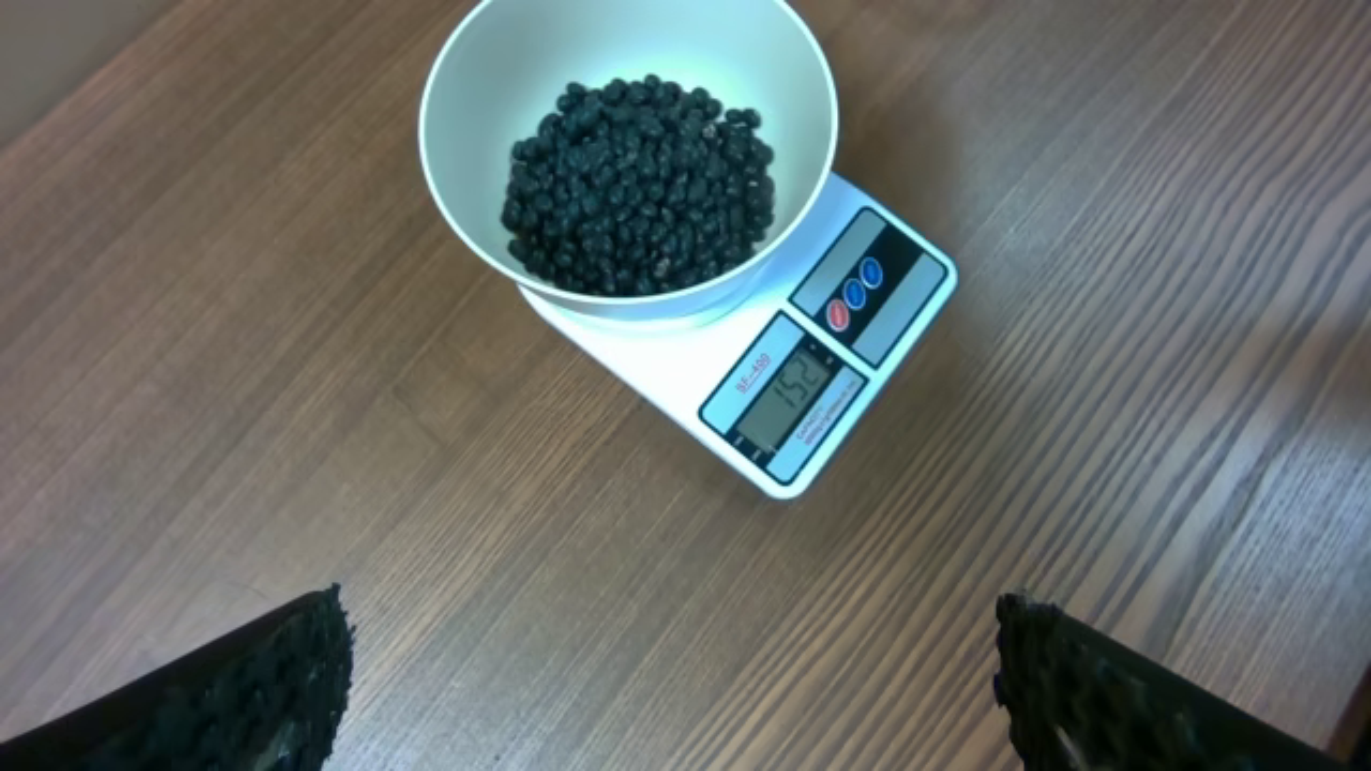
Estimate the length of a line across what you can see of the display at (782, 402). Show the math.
True span ≈ 5.1 cm
Opposite edges: (752, 442), (816, 359)
Span in pixels = √((816 - 752)² + (442 - 359)²) = 105 px
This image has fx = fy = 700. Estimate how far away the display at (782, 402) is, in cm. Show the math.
Distance from the camera = focal length × true span / span in pixels = 700 × 5.1 / 105 = 34.0 cm
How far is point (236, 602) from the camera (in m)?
0.329
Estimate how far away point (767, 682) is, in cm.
31.7
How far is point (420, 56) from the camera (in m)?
0.409
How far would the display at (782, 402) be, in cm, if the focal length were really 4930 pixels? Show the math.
Distance from the camera = focal length × true span / span in pixels = 4930 × 5.1 / 105 = 239.5 cm
